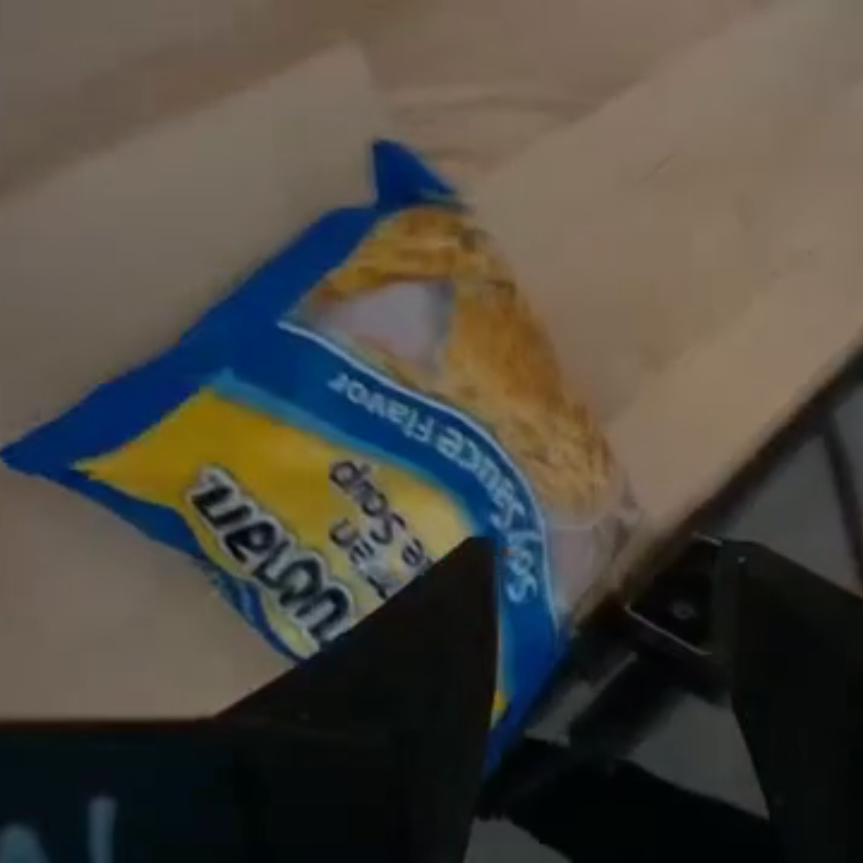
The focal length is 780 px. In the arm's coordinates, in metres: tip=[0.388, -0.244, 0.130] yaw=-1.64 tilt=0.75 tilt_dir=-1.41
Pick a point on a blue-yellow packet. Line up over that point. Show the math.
Blue-yellow packet: pixel (348, 480)
Spot straight below the gripper: (327, 469)
Error right in the image ≈ 0.004 m
Error up in the image ≈ -0.003 m
Image right, in the arm's axes = (cos(yaw), sin(yaw)) = (cos(-1.64), sin(-1.64)) = (-0.069, -0.998)
Image up, in the arm's axes = (-sin(yaw), cos(yaw)) = (0.998, -0.069)
Move = error right · image right + error up · image up = 0.004 · (-0.069, -0.998) + (-0.003) · (0.998, -0.069) = (-0.003, -0.004) m
Target = tip + move = (0.388, -0.244) + (-0.003, -0.004) = (0.385, -0.248) m
Length of the move = √((-0.003)² + (-0.004)²) = 0.005 m
Already lined up (within 0.02 m)? 0.005 < 0.02, so yes
